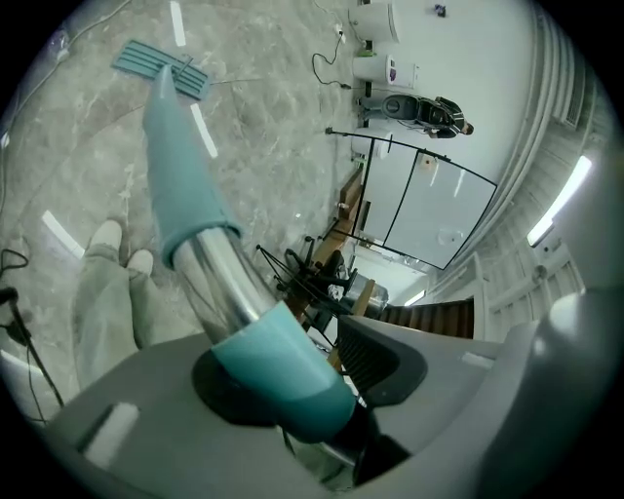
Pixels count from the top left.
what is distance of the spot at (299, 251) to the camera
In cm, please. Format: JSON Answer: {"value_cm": 155.3}
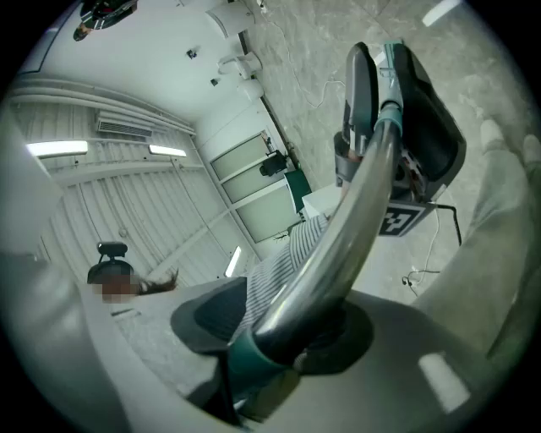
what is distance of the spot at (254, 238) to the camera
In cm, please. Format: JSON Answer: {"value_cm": 477.6}
